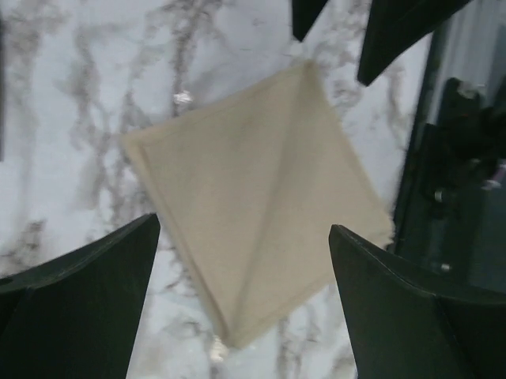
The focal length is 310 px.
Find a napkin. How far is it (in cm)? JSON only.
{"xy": [250, 177], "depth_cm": 35.6}
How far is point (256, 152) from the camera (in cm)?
36.2
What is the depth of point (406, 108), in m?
0.443
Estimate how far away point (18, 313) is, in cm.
6.2
